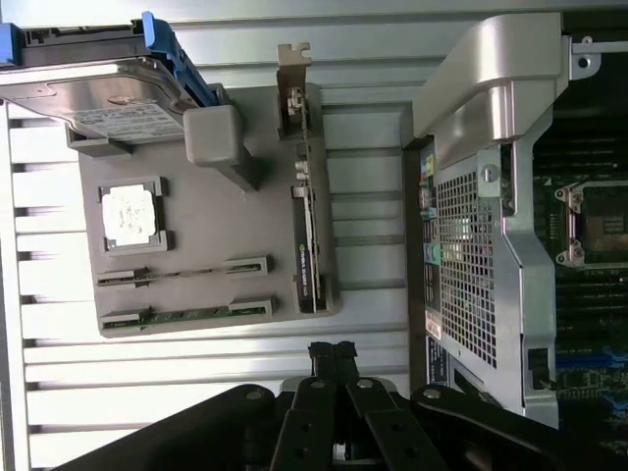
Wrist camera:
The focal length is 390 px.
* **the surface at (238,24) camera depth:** 35 cm
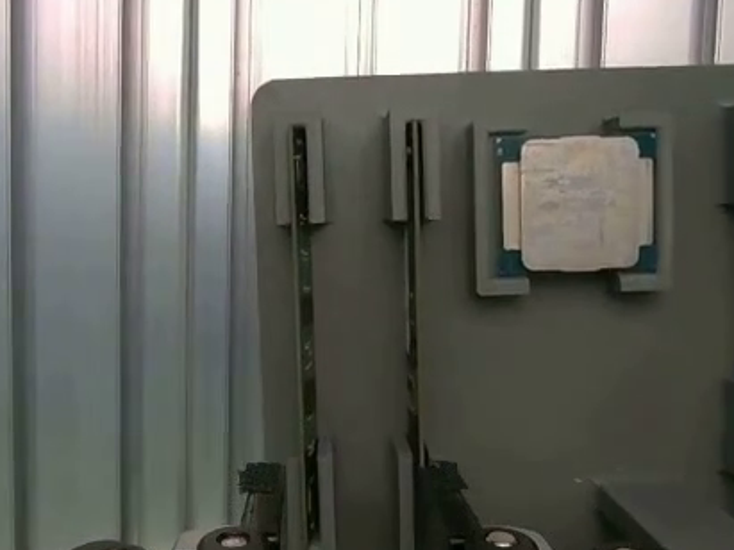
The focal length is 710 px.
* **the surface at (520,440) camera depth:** 25 cm
